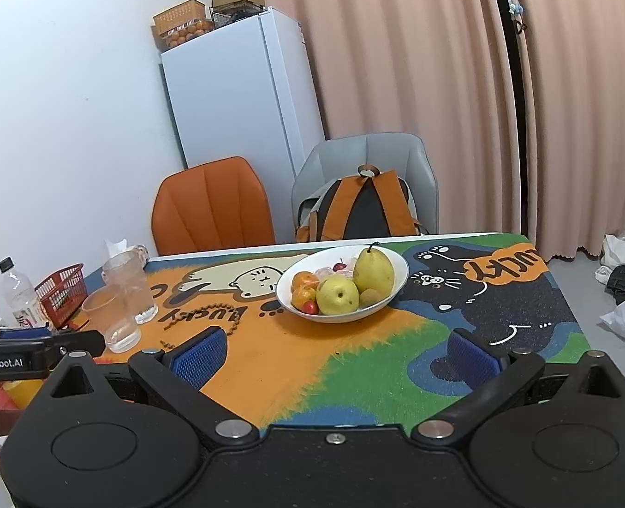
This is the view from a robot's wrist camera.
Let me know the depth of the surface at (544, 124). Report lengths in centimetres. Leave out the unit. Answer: 130.6
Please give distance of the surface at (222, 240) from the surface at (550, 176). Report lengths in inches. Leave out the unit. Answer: 63.0
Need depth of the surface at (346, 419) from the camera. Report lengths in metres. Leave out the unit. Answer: 0.336
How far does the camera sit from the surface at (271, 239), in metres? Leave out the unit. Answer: 1.312
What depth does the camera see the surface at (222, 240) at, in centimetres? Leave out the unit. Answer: 136.4
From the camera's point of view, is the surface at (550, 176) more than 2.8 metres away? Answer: No
